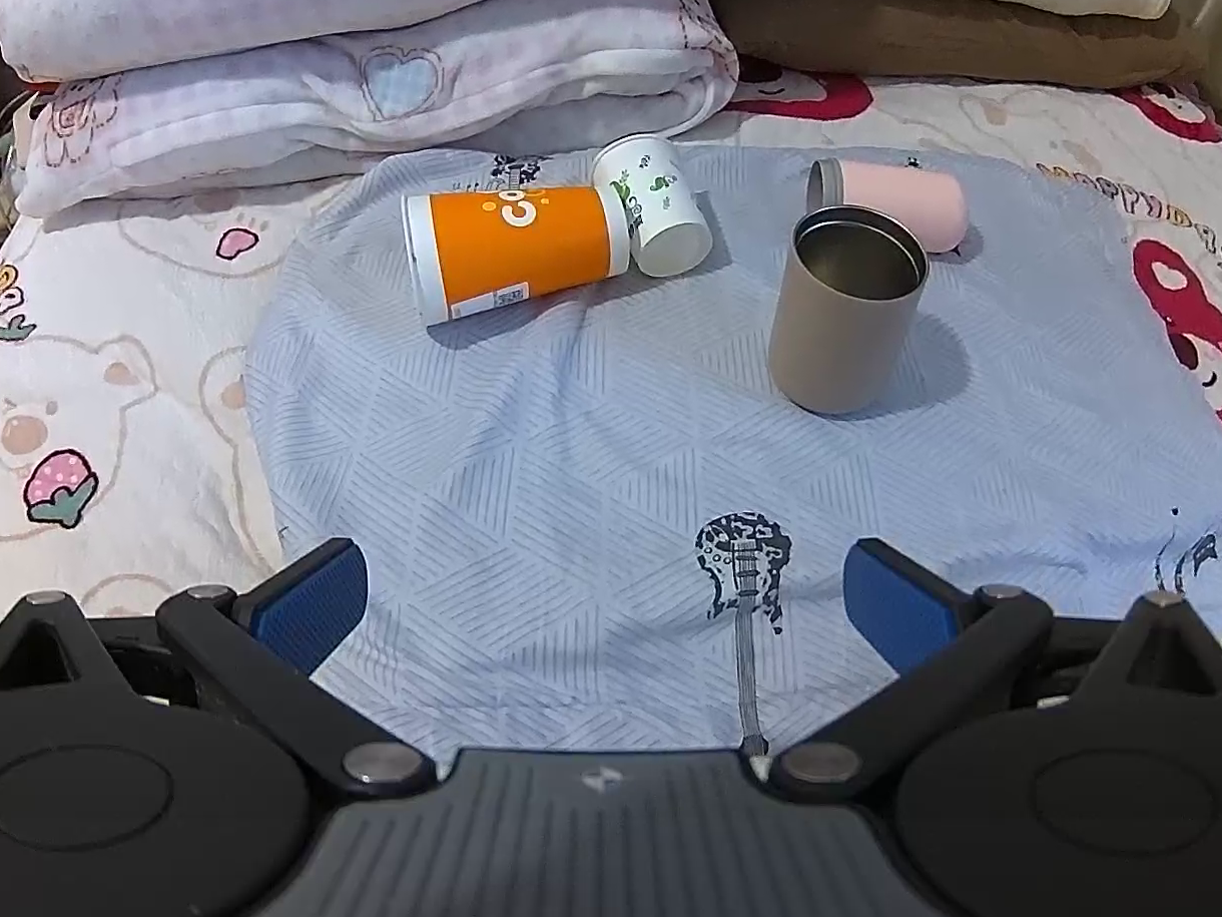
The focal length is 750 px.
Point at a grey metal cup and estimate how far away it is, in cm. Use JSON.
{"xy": [851, 261], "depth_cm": 39.3}
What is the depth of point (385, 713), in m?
0.324
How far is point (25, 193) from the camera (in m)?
0.513
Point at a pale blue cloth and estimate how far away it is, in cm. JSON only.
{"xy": [529, 469], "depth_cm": 40.8}
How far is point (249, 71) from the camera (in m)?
0.516
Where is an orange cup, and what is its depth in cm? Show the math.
Position in the image: (479, 248)
Edge pixels: (409, 262), (626, 225)
Apparent span = sqrt((626 - 409)^2 + (262 - 225)^2) = 220 px
Physical span ≈ 13.4 cm
Distance from the camera = focal length * physical span / apparent span = 750 * 13.4 / 220 = 45.7 cm
